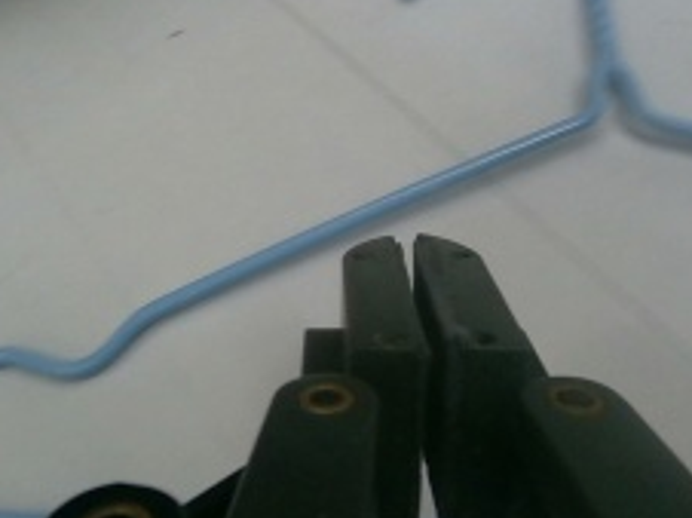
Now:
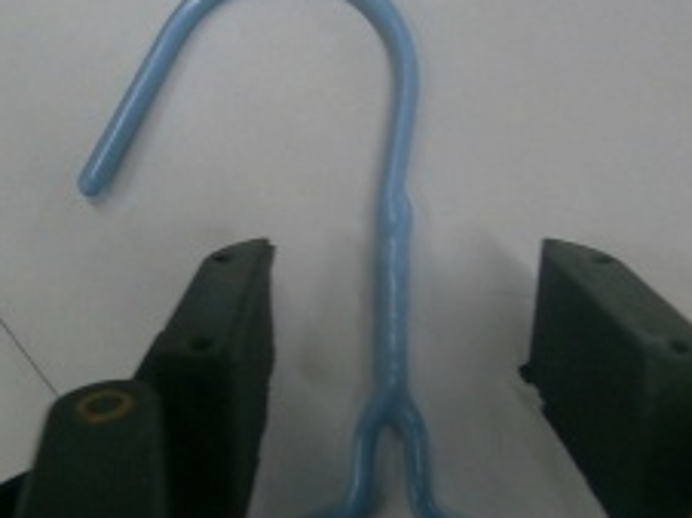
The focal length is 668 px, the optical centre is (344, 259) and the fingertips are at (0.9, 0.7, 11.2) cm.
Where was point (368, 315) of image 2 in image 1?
[583, 10]
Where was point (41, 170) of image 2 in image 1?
out of view
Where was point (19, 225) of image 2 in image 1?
[361, 17]
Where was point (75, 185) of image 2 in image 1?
out of view
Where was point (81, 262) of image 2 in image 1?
[401, 30]
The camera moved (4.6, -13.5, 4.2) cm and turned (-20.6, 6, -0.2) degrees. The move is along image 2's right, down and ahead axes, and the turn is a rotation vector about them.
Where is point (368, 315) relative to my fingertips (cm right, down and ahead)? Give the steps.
In image 1: (583, 10)
Lens distortion: small
Without the rotation = (583, 10) rotated by (20.6, -6, 0.2) degrees = (553, -304)
Parallax in y = -304 − 315 = -619 px
Pixels from centre = -304 − 259 = -563 px
Depth = (focal length × move down − pixels from centre × move ahead) ÷ parallax = (668 × (-13.5) − (-563) × 4.2) ÷ (-619) = (-9018 − (-2364.6)) ÷ (-619) = -6653.4 ÷ (-619) = 10.7 cm
Right of the camera = (x − centre x) × depth ÷ focal length = (368 − 344) × 10.7 ÷ 668 = 0.4 cm
Down from the camera = (y − centre y) × depth ÷ focal length = (315 − 259) × 10.7 ÷ 668 = 0.9 cm
From the fingertips = (right, down, depth) − fingertips = (0.4, 0.9, 10.7) − (0.9, 0.7, 11.2) = (-0.5, 0.2, -0.5) cm
Between the fingers? yes
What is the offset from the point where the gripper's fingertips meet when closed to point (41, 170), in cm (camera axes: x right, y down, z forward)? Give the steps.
In image 1: out of view, so can't triangulate
Depth ≈ 12.3 cm
Right of the camera = (x − centre x) × depth ÷ focal length = (41 − 344) × 12.3 ÷ 668 = -5.6 cm
Down from the camera = (y − centre y) × depth ÷ focal length = (170 − 259) × 12.3 ÷ 668 = -1.6 cm
From the fingertips = (right, down, depth) − fingertips = (-5.6, -1.6, 12.3) − (0.9, 0.7, 11.2) = (-6.5, -2.3, 1.1) cm
Between the fingers? no
